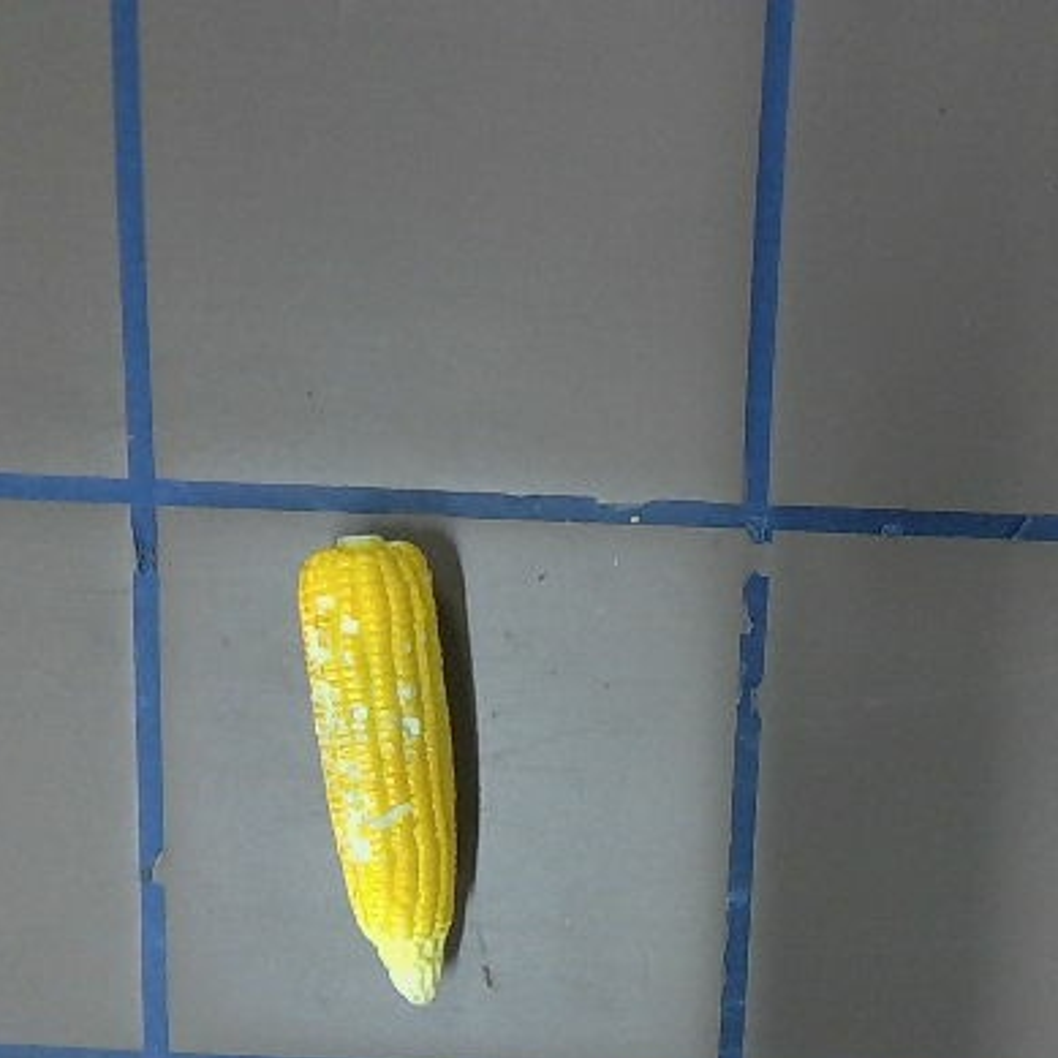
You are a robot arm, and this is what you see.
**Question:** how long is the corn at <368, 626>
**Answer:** 18 centimeters.

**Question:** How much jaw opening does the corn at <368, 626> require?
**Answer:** 5 centimeters.

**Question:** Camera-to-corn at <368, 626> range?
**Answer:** 45 centimeters.

